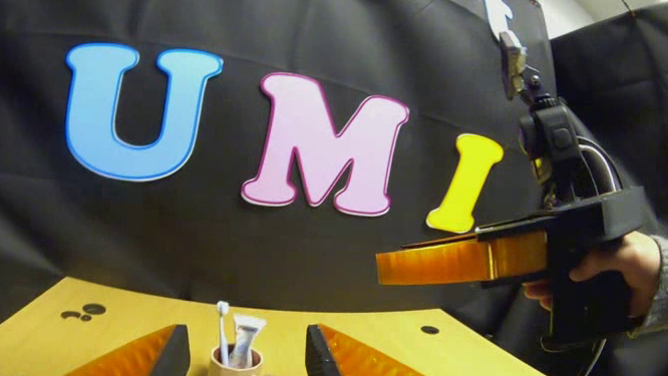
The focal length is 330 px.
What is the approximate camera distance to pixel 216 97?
0.59 meters

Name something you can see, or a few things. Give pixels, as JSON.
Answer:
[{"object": "white toothbrush", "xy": [222, 312]}]

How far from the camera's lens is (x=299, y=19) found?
0.62 metres

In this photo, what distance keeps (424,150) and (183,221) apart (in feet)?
1.97

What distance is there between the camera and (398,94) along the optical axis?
2.391 feet

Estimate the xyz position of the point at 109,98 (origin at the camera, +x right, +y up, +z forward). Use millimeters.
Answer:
(-432, 208, 499)

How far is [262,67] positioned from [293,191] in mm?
306

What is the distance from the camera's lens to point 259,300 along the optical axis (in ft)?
2.51

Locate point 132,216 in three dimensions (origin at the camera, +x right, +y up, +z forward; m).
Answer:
(-0.428, -0.071, 0.590)

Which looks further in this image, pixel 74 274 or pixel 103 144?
pixel 74 274

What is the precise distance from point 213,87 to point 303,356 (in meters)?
0.66

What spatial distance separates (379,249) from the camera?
803mm

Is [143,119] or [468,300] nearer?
[143,119]

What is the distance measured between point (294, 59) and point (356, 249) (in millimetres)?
520

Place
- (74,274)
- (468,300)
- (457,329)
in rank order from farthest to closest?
(468,300), (457,329), (74,274)

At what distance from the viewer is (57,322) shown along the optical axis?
0.41 meters

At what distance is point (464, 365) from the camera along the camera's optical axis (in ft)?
2.06

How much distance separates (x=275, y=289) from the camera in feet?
2.50
